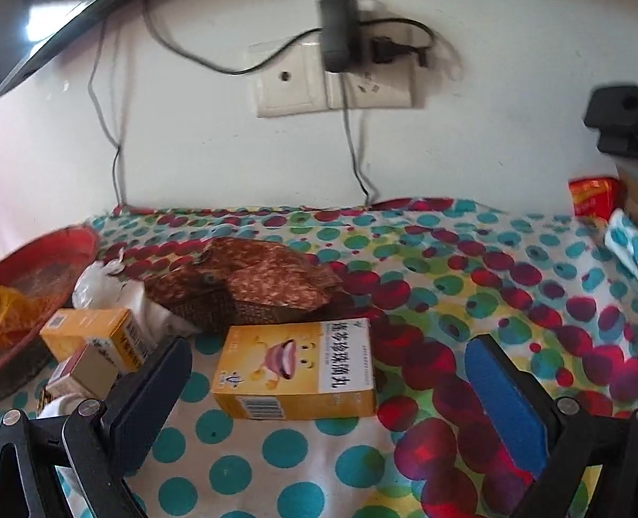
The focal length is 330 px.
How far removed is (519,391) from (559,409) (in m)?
0.013

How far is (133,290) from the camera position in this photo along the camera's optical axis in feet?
0.710

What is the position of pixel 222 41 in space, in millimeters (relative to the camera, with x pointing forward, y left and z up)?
(296, 112, 244)

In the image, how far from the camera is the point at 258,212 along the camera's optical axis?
1.314 feet

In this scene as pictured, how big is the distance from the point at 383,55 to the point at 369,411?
287 mm

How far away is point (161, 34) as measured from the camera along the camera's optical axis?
0.301m

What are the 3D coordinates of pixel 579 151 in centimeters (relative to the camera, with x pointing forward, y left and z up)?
(25.8, -28.8, 11.6)

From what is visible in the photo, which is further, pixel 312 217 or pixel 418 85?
pixel 312 217

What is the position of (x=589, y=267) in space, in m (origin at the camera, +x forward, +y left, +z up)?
(0.207, -0.231, -0.011)

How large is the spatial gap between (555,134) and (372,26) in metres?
0.223

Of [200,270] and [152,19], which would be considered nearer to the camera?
[200,270]

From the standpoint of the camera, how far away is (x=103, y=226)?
445 mm

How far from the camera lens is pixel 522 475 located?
110mm

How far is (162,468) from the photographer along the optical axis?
143mm

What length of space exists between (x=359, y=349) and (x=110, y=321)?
15.7 centimetres

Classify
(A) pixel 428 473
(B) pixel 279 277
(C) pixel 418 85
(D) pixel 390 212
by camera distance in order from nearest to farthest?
(A) pixel 428 473
(B) pixel 279 277
(C) pixel 418 85
(D) pixel 390 212

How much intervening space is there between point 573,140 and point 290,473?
0.392m

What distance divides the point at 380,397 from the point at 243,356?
81 millimetres

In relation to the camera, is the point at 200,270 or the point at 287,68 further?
the point at 287,68

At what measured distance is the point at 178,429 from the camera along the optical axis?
0.166 m

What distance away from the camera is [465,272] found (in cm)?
24.8

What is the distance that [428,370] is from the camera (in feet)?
0.587

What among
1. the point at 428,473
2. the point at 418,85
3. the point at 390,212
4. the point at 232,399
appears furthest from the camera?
the point at 390,212
